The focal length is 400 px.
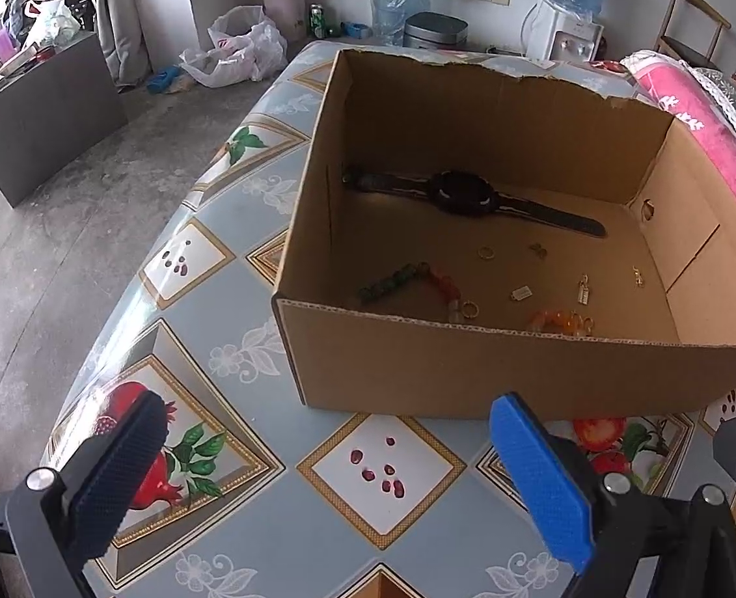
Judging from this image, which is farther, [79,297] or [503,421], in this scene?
[79,297]

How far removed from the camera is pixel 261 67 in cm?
130.0

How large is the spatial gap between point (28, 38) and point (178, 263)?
4.678 feet

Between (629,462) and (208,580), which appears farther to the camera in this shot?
(629,462)

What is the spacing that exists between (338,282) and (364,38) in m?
1.797

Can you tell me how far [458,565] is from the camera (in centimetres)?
17.6

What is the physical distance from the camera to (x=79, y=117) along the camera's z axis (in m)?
0.972

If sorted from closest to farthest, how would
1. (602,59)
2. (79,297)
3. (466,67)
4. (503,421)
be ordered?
1. (503,421)
2. (466,67)
3. (79,297)
4. (602,59)

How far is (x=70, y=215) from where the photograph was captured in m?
0.918

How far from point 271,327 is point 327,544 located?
13.7cm

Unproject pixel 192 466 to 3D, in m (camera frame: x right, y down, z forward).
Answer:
(-0.097, 0.096, 0.198)

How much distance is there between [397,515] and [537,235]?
22.0 centimetres

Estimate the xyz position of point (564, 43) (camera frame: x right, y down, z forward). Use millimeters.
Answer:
(901, -1096, 1343)

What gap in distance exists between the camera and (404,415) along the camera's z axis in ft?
0.733

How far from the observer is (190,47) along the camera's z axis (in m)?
1.283

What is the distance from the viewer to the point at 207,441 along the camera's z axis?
0.207m

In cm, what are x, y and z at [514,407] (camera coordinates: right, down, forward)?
(3.8, 2.8, 9.7)

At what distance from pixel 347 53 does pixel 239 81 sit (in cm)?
131.6

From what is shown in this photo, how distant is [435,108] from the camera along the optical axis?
28.0cm

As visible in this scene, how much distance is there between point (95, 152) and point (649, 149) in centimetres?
148.3

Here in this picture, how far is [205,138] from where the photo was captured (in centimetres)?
111.6

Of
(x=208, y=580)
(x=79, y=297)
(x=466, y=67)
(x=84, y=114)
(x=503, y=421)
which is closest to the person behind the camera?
(x=503, y=421)

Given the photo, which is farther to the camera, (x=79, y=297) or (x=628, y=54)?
(x=628, y=54)
